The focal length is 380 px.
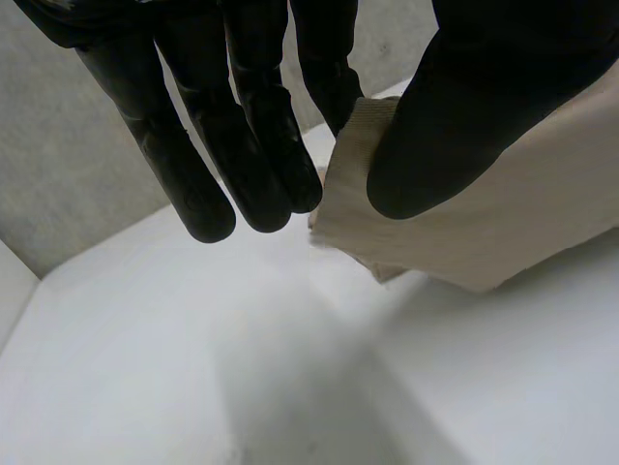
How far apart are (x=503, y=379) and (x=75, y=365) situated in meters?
0.375

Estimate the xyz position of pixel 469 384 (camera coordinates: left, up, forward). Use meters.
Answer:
(-0.084, -0.078, 0.198)

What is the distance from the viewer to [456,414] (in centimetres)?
18.8

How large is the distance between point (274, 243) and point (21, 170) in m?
0.487

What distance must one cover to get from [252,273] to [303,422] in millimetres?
184

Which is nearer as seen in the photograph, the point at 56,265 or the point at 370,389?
the point at 370,389

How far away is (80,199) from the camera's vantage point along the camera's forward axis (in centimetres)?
65.6

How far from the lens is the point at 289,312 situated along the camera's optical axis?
0.306 metres

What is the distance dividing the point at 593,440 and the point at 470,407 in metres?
0.049

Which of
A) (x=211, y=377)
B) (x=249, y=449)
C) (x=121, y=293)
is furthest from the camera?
(x=121, y=293)

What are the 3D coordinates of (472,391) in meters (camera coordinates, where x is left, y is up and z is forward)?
(-0.083, -0.080, 0.194)

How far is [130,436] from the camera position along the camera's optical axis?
0.261 m

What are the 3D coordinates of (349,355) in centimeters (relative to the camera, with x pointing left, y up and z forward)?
(-2.5, -7.7, 24.6)

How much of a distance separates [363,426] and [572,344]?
117 mm

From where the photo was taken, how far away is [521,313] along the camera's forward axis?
0.726ft

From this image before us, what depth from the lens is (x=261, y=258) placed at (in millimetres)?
399

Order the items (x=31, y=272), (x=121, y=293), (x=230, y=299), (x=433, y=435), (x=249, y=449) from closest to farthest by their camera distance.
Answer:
1. (x=433, y=435)
2. (x=249, y=449)
3. (x=230, y=299)
4. (x=121, y=293)
5. (x=31, y=272)

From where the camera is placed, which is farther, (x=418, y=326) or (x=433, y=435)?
(x=418, y=326)

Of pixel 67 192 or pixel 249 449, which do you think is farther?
pixel 67 192

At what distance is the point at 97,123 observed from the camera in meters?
0.626

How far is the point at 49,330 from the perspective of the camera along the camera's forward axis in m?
0.462

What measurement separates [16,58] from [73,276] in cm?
33.6

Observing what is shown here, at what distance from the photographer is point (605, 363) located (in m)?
0.181
